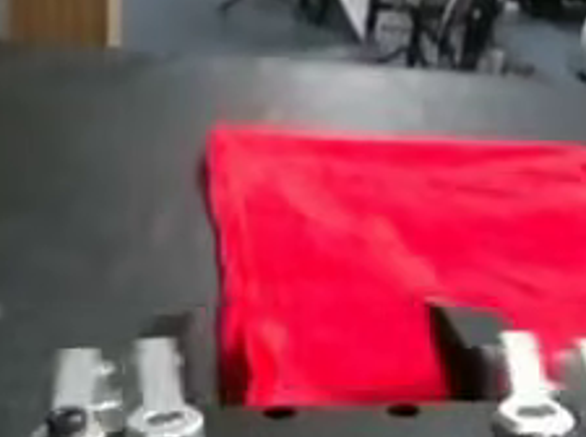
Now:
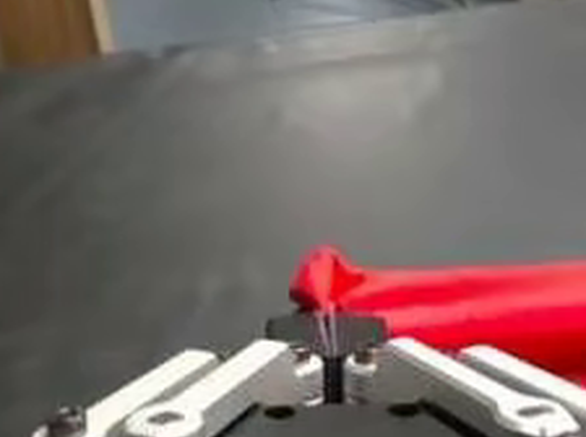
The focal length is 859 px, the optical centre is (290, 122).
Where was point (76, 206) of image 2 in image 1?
[53, 147]
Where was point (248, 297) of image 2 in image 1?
[198, 239]
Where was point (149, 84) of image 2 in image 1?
[148, 72]
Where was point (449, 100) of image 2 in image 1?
[427, 133]
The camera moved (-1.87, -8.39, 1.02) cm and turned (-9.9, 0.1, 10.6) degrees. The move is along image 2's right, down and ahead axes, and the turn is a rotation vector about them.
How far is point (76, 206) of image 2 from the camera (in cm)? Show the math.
Same point in image 1: (53, 147)
Lens distortion: small
With the camera's turn undone = (53, 147) rotated by (9.9, -0.1, -10.6) degrees = (45, 42)
Disparity in y = 42 - 206 = -164 px
Pixels from centre = 42 - 122 = -80 px
Depth = (focal length · move down - pixels from centre · move ahead) / disparity = (859 · (-8.39) - (-80) · 1.02) / (-164) = (-7207.01 - (-81.6)) / (-164) = -7125.41 / (-164) = 43.4 cm
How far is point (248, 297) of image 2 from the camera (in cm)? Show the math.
Same point in image 1: (198, 239)
Lens distortion: small
With the camera's turn undone = (198, 239) rotated by (9.9, -0.1, -10.6) degrees = (207, 106)
Disparity in y = 106 - 297 = -191 px
Pixels from centre = 106 - 122 = -16 px
Depth = (focal length · move down - pixels from centre · move ahead) / disparity = (859 · (-8.39) - (-16) · 1.02) / (-191) = (-7207.01 - (-16.32)) / (-191) = -7190.69 / (-191) = 37.6 cm
